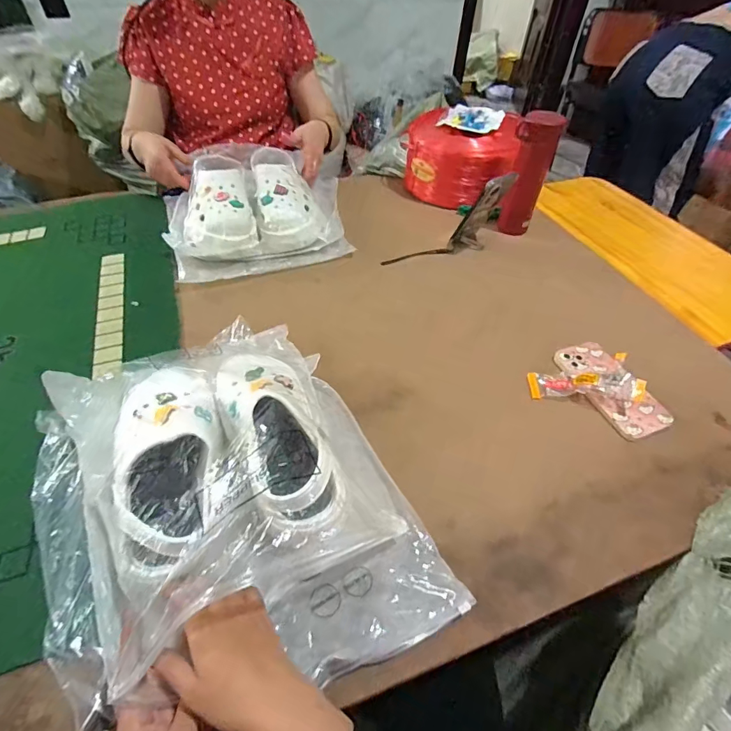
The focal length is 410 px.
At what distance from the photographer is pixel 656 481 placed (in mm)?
502

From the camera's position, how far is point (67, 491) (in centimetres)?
45.7

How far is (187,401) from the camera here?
0.46 m

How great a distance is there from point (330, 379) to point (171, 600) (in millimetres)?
324

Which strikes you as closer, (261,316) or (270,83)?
(261,316)

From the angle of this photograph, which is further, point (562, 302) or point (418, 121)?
point (418, 121)

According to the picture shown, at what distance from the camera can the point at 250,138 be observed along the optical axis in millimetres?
1011

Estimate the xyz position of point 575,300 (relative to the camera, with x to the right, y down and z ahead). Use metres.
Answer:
(0.348, -0.107, 0.683)

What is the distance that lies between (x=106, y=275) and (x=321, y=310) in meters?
0.37

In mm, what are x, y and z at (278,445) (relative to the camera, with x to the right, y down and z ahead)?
(-81, 74, 383)

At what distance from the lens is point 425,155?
0.88 meters

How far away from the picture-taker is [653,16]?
1.95m

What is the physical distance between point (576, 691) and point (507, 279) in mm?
607

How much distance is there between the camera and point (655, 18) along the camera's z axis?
6.420 ft

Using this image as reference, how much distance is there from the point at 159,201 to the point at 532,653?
108.2cm

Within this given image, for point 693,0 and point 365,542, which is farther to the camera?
point 693,0

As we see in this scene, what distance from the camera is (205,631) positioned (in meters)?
0.33

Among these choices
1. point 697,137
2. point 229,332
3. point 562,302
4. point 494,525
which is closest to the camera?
point 494,525

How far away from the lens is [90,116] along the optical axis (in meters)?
1.41

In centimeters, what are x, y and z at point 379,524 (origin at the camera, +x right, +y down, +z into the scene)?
(1.4, 16.5, 42.9)

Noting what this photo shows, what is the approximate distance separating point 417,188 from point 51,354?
2.512 ft

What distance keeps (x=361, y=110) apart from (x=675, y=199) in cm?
154.0

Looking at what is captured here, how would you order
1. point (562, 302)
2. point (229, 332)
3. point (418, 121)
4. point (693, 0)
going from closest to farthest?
point (229, 332) → point (562, 302) → point (418, 121) → point (693, 0)
